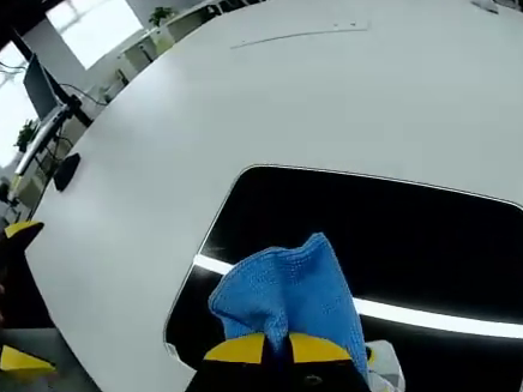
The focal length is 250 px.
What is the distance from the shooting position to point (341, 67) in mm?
278

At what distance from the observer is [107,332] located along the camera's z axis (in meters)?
0.172

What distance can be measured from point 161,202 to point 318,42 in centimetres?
33.9

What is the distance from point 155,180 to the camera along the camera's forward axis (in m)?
0.267

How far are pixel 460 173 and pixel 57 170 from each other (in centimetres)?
68.3

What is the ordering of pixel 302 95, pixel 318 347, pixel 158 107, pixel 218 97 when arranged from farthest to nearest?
pixel 158 107
pixel 218 97
pixel 302 95
pixel 318 347

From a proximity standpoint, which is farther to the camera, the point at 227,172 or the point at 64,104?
the point at 64,104

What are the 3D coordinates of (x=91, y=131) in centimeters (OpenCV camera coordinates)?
(-45.3, -18.7, 55.4)

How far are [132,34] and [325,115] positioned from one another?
16.082ft

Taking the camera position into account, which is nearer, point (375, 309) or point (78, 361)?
point (375, 309)

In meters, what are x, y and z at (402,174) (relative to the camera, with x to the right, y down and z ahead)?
(0.102, -0.018, 0.164)

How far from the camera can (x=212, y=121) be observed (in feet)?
0.967

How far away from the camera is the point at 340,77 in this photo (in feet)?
0.871

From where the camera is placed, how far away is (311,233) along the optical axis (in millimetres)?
158

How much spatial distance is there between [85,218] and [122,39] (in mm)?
4756

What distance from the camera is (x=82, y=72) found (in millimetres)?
3101

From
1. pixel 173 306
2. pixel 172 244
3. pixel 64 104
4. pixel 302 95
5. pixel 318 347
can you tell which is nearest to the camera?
pixel 318 347

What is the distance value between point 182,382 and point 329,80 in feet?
1.054

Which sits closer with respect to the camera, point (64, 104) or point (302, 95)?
point (302, 95)

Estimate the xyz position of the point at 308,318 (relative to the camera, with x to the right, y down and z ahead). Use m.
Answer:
(0.022, 0.057, 0.107)

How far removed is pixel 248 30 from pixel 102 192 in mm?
499

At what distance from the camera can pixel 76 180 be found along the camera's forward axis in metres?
0.397

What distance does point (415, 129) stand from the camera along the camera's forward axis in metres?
0.184
